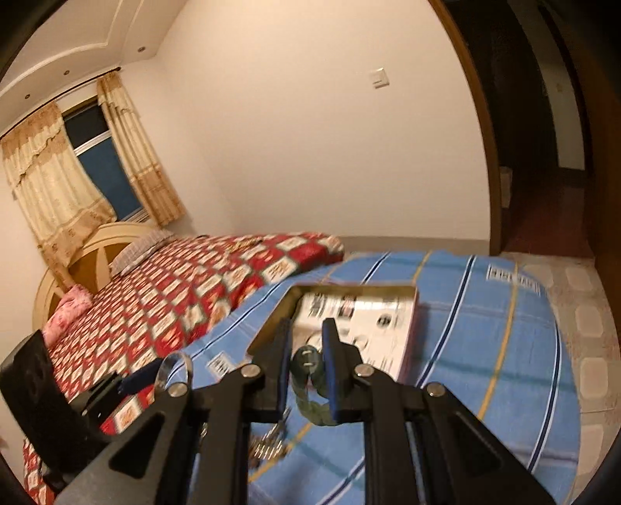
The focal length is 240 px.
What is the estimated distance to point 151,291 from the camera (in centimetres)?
84.2

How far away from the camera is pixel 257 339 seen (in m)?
0.312

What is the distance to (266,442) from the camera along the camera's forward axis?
0.674 ft

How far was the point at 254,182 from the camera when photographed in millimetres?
1853

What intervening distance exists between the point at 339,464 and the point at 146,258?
1892 mm

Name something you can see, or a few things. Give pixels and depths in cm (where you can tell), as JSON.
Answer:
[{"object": "green jade bead bracelet", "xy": [311, 392]}, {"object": "box", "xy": [404, 311], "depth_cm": 29.7}]

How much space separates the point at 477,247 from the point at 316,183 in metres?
1.101

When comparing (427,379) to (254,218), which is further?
(254,218)

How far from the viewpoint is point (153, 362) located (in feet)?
0.569

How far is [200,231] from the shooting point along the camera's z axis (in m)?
2.323

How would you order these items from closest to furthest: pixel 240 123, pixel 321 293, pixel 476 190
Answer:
pixel 321 293 < pixel 476 190 < pixel 240 123

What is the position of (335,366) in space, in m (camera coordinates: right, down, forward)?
(0.011, 0.035, 0.077)

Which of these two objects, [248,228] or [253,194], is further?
[248,228]

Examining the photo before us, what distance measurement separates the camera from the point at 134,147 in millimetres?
1605

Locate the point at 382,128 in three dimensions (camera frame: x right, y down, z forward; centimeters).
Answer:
(41.2, -71.7, 105.0)

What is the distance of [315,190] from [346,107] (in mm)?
626

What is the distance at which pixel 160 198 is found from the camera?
1.877 m

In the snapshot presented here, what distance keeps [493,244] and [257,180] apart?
5.732ft
